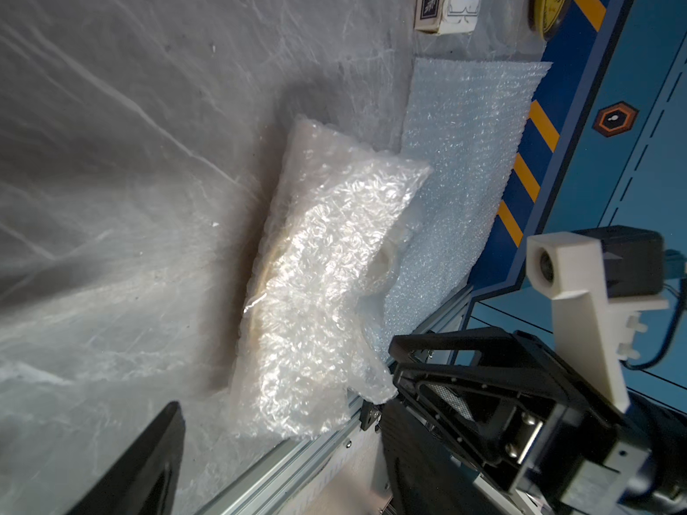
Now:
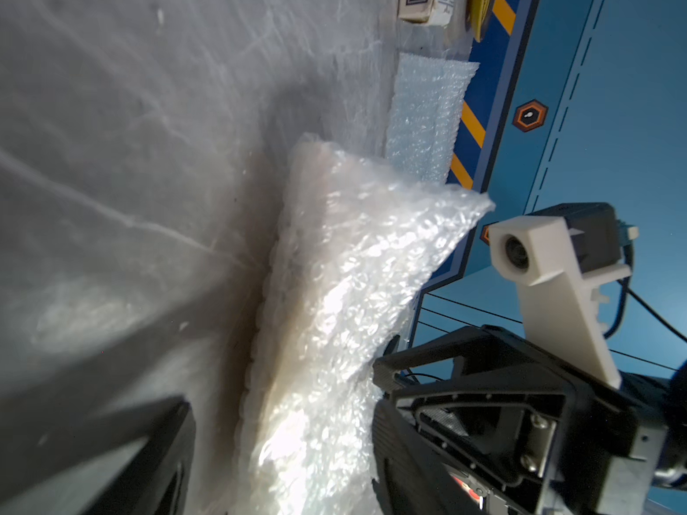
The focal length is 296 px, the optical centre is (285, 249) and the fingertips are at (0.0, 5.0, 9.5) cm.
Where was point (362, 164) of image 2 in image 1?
[333, 134]
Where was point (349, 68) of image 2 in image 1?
[356, 71]
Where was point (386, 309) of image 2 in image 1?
[358, 247]
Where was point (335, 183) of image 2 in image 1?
[310, 145]
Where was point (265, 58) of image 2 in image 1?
[279, 67]
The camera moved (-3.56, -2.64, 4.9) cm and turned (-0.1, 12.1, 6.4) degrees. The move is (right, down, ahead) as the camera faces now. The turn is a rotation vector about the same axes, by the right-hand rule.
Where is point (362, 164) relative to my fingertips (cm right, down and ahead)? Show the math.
Same point in image 1: (333, 134)
Lens distortion: small
Without the rotation = (333, 134) rotated by (0.1, -12.1, -6.4) degrees = (257, 133)
Parallax in x = 257 - 362 = -105 px
Pixels from centre = 257 - 285 = -28 px
Depth = (focal length * move right - pixels from centre * move ahead) / parallax = (296 * (-3.56) - (-28) * 4.9) / (-105) = (-1053.76 - (-137.2)) / (-105) = -916.56 / (-105) = 8.7 cm
Right of the camera ~ 2.3 cm
Down from the camera ~ -2.3 cm
From the fingertips = (right, down, depth) - fingertips = (2.3, -2.3, 8.7) - (0.0, 5.0, 9.5) = (2.3, -7.3, -0.8) cm
Between the fingers? no
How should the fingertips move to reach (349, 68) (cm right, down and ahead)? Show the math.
Same point in image 1: (356, 71)
Lens distortion: small
Without the rotation = (356, 71) rotated by (0.1, -12.1, -6.4) degrees = (273, 71)
Parallax in x = 273 - 349 = -76 px
Pixels from centre = 273 - 285 = -12 px
Depth = (focal length * move right - pixels from centre * move ahead) / parallax = (296 * (-3.56) - (-12) * 4.9) / (-76) = (-1053.76 - (-58.8)) / (-76) = -994.96 / (-76) = 13.1 cm
Right of the camera ~ 2.8 cm
Down from the camera ~ -7.6 cm
From the fingertips = (right, down, depth) - fingertips = (2.8, -7.6, 13.1) - (0.0, 5.0, 9.5) = (2.8, -12.6, 3.6) cm
Between the fingers? no
